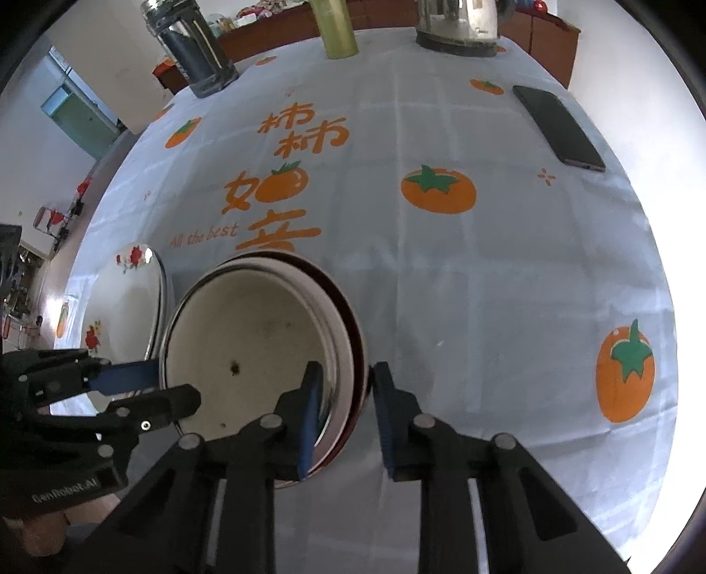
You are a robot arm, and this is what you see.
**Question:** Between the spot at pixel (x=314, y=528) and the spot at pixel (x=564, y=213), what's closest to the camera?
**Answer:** Should be the spot at pixel (x=314, y=528).

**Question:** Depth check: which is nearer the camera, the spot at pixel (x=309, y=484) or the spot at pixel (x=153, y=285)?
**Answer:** Going with the spot at pixel (x=309, y=484).

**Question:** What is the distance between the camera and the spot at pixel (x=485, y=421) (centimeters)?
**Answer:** Looks like 14.5 centimeters.

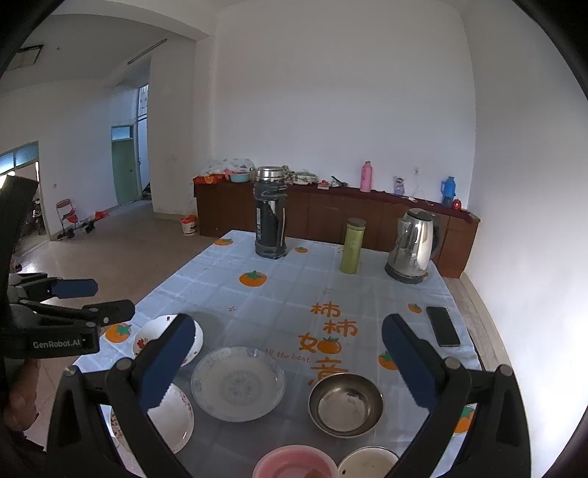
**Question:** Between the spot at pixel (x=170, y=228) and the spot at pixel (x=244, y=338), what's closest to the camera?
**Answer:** Should be the spot at pixel (x=244, y=338).

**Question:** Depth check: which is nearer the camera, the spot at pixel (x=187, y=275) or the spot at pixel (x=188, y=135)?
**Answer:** Going with the spot at pixel (x=187, y=275).

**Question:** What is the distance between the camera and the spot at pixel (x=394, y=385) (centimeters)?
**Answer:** Looks like 37.0 centimeters.

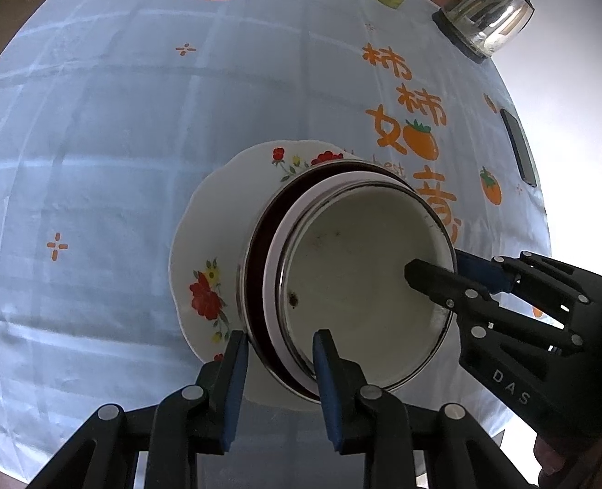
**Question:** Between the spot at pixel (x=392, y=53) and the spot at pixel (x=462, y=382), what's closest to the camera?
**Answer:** Should be the spot at pixel (x=462, y=382).

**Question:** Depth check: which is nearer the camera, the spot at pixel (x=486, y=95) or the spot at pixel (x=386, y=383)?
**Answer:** Going with the spot at pixel (x=386, y=383).

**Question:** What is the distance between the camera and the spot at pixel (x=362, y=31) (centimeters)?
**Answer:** Looks like 31.7 centimeters.

